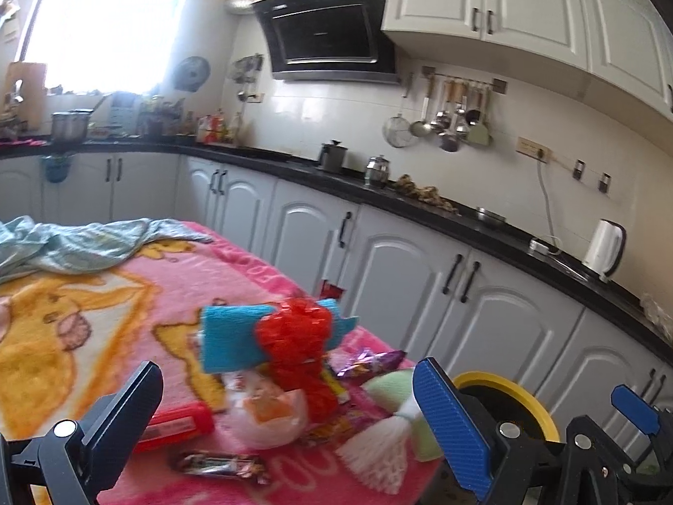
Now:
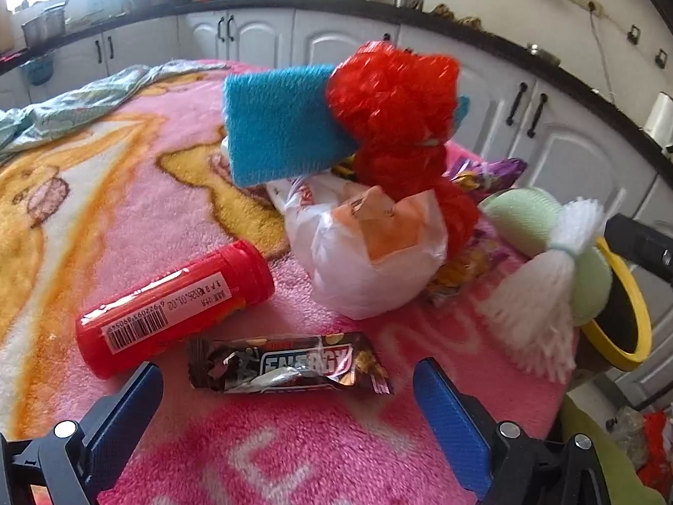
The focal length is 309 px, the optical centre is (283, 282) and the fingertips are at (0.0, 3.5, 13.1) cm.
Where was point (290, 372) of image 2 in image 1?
[217, 468]
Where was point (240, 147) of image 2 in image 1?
[208, 352]
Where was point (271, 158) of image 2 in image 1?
[223, 361]
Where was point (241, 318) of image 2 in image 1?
[198, 439]
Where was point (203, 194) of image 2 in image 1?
[182, 364]
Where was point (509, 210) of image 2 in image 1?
[383, 388]
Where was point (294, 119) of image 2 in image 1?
[237, 342]
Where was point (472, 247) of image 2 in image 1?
[341, 415]
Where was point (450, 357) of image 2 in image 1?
[313, 476]
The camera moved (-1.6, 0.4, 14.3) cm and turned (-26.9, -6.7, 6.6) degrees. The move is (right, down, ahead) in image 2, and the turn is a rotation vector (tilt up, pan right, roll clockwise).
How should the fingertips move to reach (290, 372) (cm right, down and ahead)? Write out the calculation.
Match in image 1: (217, 468)
Lens distortion: too large to triangulate
Depth ≈ 12.1 cm
Right of the camera = (x − centre x) × depth ÷ focal length = (290 − 283) × 12.1 ÷ 309 = 0.3 cm
Down from the camera = (y − centre y) × depth ÷ focal length = (372 − 282) × 12.1 ÷ 309 = 3.5 cm
Offset = (right, down, depth) − fingertips = (0.3, 3.5, 12.1) − (0.0, 3.5, 13.1) = (0.3, 0.0, -1.0) cm
Between the fingers? yes
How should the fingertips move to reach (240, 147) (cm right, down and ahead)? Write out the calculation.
Match in image 1: (208, 352)
Lens distortion: too large to triangulate
Depth ≈ 13.9 cm
Right of the camera ≈ -2.1 cm
Down from the camera ≈ -6.6 cm
Offset = (right, down, depth) − fingertips = (-2.1, -6.6, 13.9) − (0.0, 3.5, 13.1) = (-2.1, -10.1, 0.8) cm
Between the fingers? no
